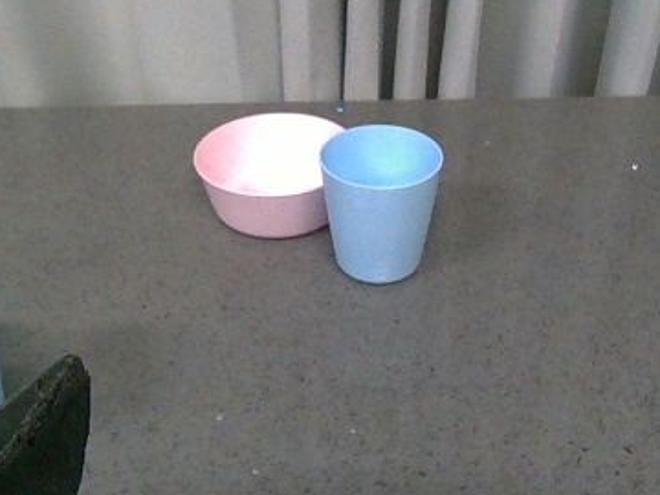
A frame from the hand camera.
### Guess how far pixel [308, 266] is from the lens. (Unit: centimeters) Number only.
49.3

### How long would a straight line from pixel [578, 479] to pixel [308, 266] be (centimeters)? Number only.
21.5

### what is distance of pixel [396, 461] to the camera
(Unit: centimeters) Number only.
36.7

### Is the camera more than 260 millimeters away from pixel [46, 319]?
yes

